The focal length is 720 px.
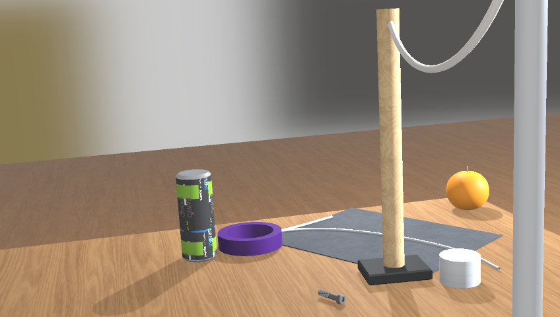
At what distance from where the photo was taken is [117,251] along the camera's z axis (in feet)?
3.803

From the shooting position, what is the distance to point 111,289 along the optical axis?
993 millimetres

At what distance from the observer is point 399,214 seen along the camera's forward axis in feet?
3.139

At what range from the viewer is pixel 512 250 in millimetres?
1061

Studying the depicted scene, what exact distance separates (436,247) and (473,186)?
0.683ft

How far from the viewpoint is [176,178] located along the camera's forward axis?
106.9 cm

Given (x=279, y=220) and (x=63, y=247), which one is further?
(x=279, y=220)

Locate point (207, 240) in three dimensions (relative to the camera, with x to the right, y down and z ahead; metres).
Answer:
(-0.108, 0.123, 1.079)

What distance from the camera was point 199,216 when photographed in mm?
1067

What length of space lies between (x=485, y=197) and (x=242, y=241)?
1.480 feet

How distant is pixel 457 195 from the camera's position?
125.7 cm

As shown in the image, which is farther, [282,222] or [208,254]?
[282,222]

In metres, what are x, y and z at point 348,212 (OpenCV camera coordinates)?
(0.124, 0.098, 1.301)

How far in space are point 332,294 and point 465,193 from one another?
1.448ft

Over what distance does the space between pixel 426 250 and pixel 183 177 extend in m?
0.378

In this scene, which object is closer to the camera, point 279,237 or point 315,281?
point 315,281

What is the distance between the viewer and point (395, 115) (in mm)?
930
